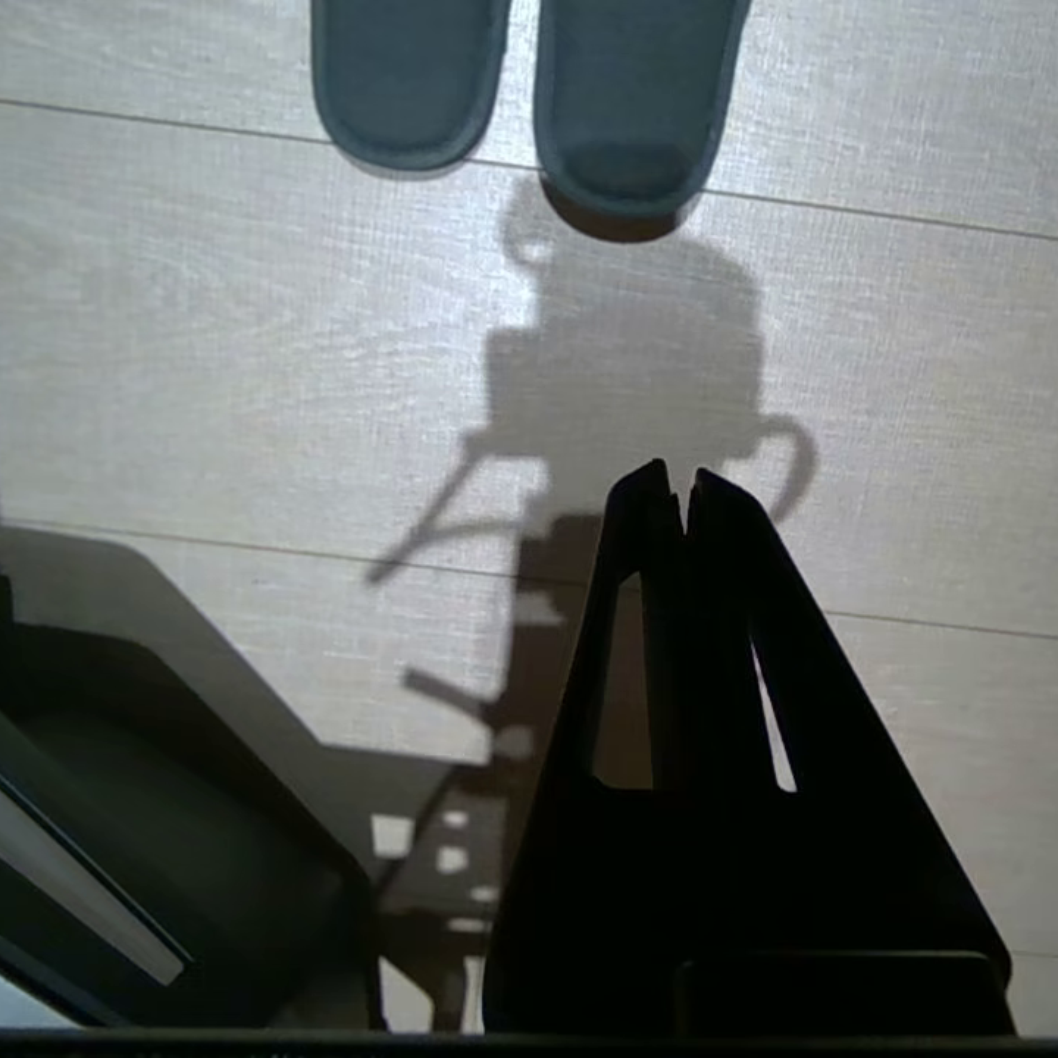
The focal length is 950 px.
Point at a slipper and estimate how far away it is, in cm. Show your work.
Pixel: (404, 53)
Edges: (313, 85), (495, 85)
Span in pixels = 495 - 313 = 182 px
Physical span ≈ 7.9 cm
Depth = focal length · physical span / span in pixels = 950 · 7.9 / 182 = 41.2 cm
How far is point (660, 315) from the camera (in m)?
0.446
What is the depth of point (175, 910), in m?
0.336
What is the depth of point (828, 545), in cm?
47.9
